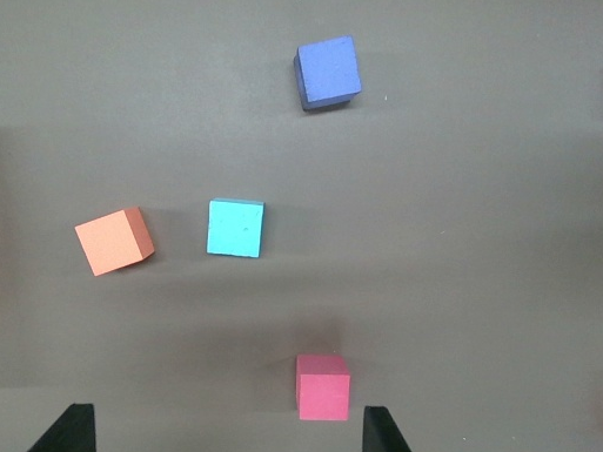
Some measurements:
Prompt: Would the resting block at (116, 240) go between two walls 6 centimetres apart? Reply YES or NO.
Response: NO

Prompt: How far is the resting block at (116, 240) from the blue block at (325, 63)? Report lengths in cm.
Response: I get 29.4 centimetres.

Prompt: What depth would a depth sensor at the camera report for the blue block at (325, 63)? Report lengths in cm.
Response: I'd say 47.6 centimetres.

